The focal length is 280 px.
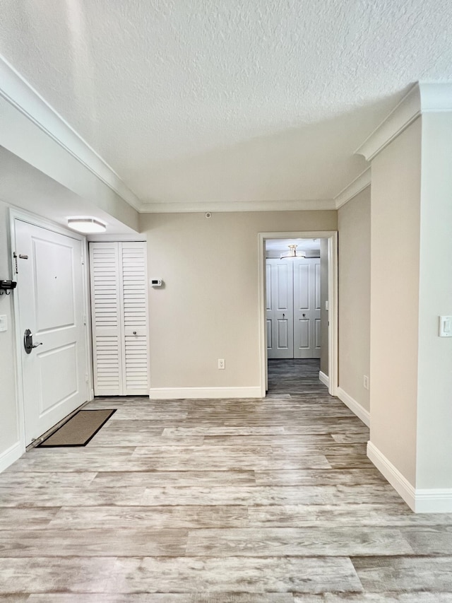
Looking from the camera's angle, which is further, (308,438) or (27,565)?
(308,438)

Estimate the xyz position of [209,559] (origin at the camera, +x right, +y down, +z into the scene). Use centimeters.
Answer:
(-8, 130, 139)

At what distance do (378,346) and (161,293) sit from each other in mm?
2481

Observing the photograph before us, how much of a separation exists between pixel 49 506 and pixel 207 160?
2.70 metres

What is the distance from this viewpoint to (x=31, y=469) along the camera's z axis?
7.06 ft

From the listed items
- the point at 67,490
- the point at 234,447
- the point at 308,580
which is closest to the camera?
the point at 308,580

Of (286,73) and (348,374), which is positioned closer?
(286,73)

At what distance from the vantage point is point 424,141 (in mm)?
1564

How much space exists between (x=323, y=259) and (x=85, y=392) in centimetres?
369

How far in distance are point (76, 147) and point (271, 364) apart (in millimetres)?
4562

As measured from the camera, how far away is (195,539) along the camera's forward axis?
1505 mm

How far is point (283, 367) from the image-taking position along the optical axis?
5145mm

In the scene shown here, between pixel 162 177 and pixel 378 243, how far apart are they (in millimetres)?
1969

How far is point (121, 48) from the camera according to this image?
48.4 inches

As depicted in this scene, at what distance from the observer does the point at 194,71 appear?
53.5 inches

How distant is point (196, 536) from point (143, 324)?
2.46m

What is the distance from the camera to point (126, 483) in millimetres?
1969

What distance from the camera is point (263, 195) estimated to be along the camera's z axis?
3174mm

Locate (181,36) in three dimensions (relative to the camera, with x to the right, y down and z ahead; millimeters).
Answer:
(-191, -1125, 1174)

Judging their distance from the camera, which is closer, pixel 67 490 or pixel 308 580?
pixel 308 580

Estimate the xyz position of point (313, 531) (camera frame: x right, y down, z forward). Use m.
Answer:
(0.49, 1.28, 1.54)

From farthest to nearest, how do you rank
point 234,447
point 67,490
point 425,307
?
point 234,447
point 67,490
point 425,307

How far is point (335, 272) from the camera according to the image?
348cm
